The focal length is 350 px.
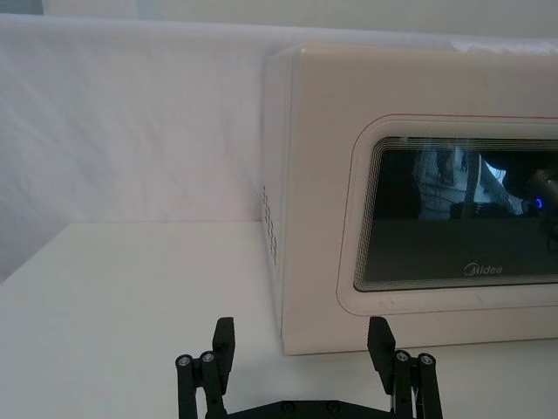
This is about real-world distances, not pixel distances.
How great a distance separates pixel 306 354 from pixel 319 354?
1.2 cm

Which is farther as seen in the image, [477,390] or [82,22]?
[82,22]

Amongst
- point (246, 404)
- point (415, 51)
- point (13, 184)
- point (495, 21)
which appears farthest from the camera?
point (495, 21)

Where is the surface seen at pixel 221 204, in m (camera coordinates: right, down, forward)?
(-0.098, -0.008, 0.566)

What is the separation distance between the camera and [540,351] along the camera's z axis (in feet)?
1.036

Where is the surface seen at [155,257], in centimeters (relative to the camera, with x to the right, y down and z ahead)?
(-16.9, 6.5, 46.1)

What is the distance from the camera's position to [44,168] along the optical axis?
20.28 inches

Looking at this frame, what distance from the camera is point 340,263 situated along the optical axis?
260 mm

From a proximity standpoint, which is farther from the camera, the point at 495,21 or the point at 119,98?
the point at 495,21

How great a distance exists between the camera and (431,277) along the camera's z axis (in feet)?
0.928

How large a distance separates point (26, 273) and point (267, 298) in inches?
11.61

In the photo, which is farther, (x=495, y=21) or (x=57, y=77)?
(x=495, y=21)

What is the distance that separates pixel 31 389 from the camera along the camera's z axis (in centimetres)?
27.3

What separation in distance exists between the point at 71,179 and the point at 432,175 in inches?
20.27

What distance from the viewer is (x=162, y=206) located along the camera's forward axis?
0.558m

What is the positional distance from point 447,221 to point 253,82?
1.119ft

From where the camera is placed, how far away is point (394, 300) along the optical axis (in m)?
0.282

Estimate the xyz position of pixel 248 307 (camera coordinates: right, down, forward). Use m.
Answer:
(-0.037, 0.107, 0.377)

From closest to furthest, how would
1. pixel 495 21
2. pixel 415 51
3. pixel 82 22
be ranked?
1. pixel 415 51
2. pixel 82 22
3. pixel 495 21

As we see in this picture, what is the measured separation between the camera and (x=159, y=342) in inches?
12.80

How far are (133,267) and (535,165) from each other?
1.413 feet

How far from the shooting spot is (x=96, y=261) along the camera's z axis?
0.446 m

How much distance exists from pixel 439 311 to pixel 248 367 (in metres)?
0.172
